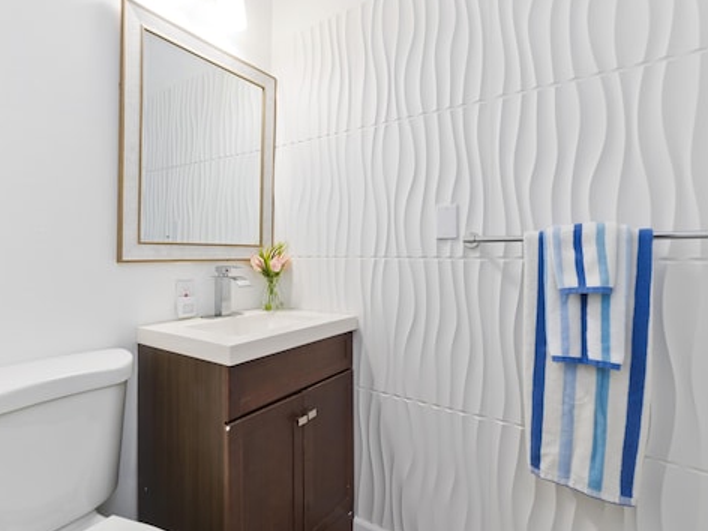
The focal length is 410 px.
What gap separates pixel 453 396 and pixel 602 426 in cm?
43

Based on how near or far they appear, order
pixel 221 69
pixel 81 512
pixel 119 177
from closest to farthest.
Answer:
pixel 81 512, pixel 119 177, pixel 221 69

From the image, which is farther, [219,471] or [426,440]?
[426,440]

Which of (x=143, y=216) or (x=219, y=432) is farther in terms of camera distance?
(x=143, y=216)

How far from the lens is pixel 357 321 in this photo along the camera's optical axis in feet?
5.21

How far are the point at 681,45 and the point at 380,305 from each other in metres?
1.10

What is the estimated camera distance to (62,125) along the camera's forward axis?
1.10 m

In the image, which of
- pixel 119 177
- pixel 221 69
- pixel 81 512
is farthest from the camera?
pixel 221 69

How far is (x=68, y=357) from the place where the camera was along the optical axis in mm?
1091

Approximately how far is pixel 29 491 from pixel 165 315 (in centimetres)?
62

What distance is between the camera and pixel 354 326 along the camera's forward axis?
157cm

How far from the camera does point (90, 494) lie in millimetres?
1034

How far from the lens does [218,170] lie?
1592 millimetres

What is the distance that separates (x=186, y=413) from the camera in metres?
1.16

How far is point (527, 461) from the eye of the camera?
1276 mm

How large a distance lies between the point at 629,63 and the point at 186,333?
141 cm

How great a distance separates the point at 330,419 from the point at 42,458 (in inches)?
33.4

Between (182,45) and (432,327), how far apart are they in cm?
134

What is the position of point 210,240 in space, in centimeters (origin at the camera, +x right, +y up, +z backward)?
(-57, 10, -157)

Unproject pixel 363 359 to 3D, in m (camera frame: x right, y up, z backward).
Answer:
(0.03, -0.36, -1.59)

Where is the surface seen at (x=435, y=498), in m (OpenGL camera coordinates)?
(0.27, -0.80, -1.44)

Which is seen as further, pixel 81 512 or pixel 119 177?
pixel 119 177

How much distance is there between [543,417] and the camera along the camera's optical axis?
118cm
